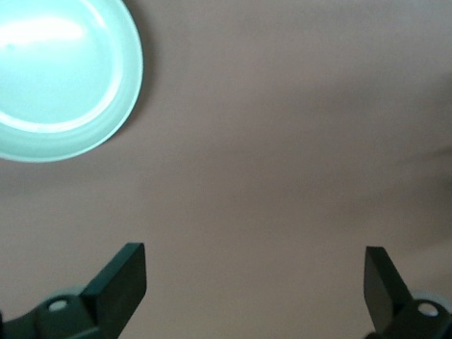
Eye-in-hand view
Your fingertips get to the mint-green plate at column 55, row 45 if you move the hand 20.5cm to the left, 12.2cm up and 20.2cm forward.
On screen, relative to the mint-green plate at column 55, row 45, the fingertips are lower.
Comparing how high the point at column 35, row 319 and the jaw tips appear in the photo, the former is lower.
